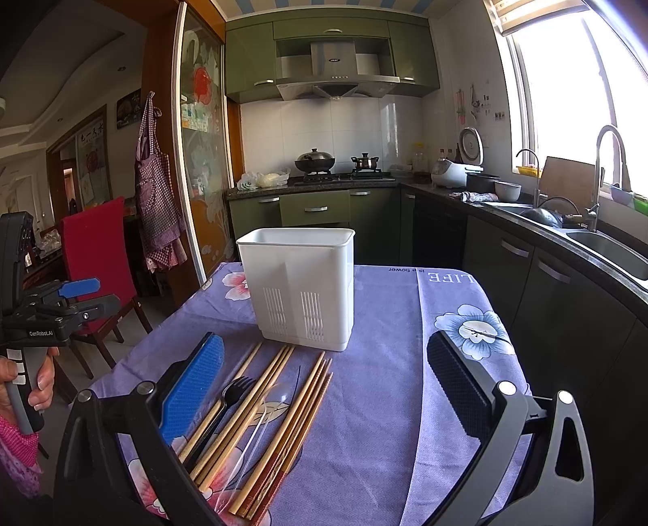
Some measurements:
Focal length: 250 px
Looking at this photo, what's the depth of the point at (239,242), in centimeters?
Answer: 29.9 cm.
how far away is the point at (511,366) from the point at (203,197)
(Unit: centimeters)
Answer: 158.2 cm.
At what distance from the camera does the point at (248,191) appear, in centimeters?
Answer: 176.6 cm.
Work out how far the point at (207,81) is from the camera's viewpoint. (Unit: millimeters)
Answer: 1224 mm.
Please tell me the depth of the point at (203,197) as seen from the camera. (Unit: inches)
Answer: 53.3 in.
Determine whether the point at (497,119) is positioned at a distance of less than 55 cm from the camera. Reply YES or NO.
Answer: NO.
